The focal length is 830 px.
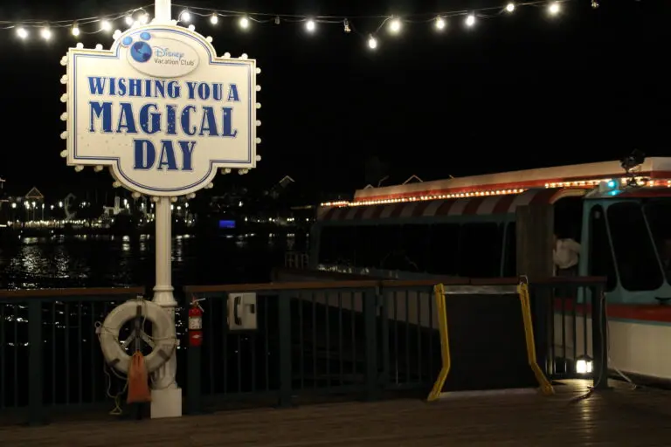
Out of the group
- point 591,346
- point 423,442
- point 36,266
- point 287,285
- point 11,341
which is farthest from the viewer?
point 36,266

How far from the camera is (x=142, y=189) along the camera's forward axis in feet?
24.1

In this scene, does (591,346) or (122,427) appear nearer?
(122,427)

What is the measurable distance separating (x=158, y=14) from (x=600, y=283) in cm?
491

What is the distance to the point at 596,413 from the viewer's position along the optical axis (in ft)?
23.6

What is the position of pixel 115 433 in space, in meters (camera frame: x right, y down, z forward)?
(-1.77, 1.69, 6.68)

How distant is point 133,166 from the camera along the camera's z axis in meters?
7.35

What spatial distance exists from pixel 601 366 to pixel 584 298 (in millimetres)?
743

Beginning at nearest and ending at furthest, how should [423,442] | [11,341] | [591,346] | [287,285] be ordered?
[423,442] < [287,285] < [591,346] < [11,341]

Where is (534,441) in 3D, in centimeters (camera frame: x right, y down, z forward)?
(151, 166, 631)

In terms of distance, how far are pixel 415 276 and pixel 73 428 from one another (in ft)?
38.0

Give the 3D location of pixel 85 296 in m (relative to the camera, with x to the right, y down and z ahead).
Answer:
(-2.13, 0.62, 7.08)

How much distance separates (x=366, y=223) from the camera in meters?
20.9

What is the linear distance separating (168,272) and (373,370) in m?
2.11

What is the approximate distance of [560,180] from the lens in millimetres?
13172

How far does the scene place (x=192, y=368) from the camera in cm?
730

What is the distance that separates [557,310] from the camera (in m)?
10.6

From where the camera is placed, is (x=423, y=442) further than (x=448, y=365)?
No

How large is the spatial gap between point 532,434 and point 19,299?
437 centimetres

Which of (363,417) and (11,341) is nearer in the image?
(363,417)

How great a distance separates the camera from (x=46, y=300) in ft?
22.6

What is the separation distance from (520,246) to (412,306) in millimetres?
6418

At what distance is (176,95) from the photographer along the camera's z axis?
24.5 feet
